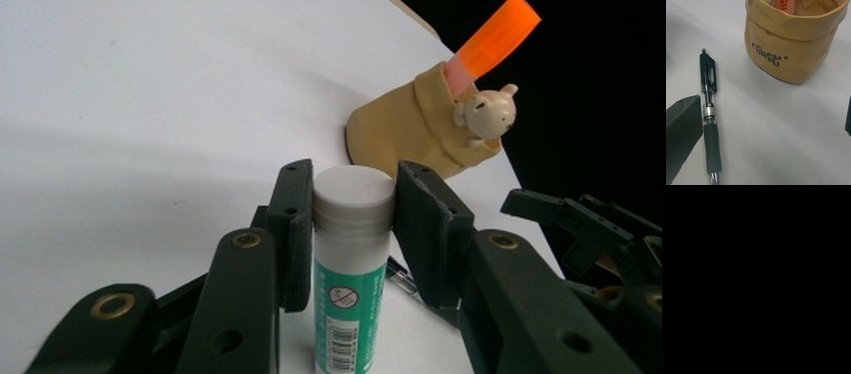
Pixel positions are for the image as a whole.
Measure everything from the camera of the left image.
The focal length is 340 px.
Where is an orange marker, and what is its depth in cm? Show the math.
Pixel: (490, 41)
Endpoints: (474, 34), (500, 59)
Apparent size = √((500 − 474)² + (59 − 34)²) = 36 px
True size ≈ 2.0 cm
Distance = focal length × true size ÷ apparent size = 340 × 2.0 ÷ 36 = 18.9 cm
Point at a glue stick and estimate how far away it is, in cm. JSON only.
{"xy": [351, 258], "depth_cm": 9.2}
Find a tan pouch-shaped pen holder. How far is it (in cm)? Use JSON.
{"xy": [414, 128], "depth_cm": 20.5}
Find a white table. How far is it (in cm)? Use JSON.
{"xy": [158, 94], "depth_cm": 15.6}
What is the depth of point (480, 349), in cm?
6.6
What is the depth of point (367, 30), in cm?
35.8
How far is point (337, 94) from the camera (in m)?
0.265
